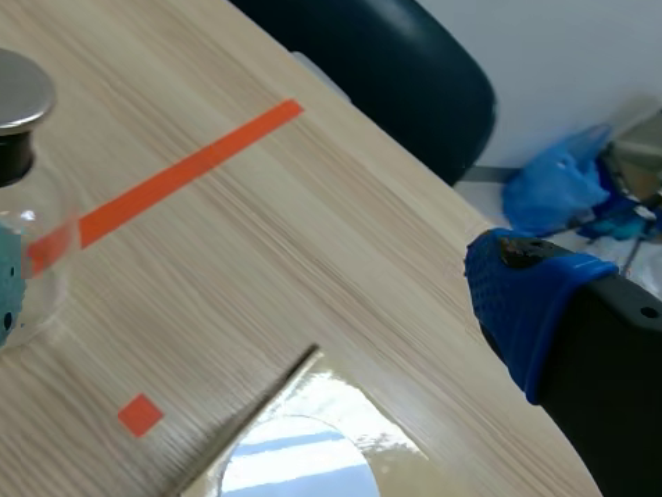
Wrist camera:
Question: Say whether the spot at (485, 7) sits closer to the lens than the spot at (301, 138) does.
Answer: nope

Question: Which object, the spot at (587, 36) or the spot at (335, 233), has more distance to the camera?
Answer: the spot at (587, 36)

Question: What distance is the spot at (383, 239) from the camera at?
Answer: roughly 48.0 cm

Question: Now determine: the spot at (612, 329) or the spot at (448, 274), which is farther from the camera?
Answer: the spot at (448, 274)

